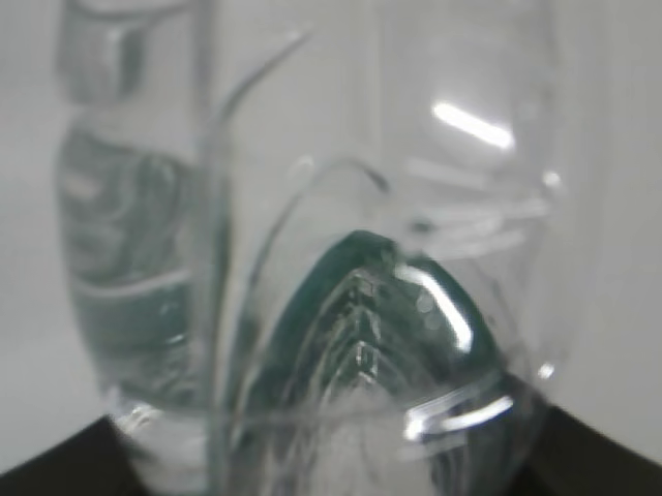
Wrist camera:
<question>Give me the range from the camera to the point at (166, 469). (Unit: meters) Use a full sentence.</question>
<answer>The range from the camera to the point at (166, 469) is 0.072 metres.</answer>
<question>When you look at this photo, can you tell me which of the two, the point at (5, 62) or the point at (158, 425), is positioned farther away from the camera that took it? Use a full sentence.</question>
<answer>Of the two, the point at (5, 62) and the point at (158, 425), the farther is the point at (5, 62).</answer>
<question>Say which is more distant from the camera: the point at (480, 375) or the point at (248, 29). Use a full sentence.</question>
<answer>Comparing the point at (248, 29) and the point at (480, 375), the more distant object is the point at (248, 29).</answer>
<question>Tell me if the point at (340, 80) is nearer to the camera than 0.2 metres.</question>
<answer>No.</answer>
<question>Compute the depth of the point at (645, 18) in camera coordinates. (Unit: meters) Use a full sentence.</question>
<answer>The z-distance from the camera to the point at (645, 18) is 0.314 metres.</answer>
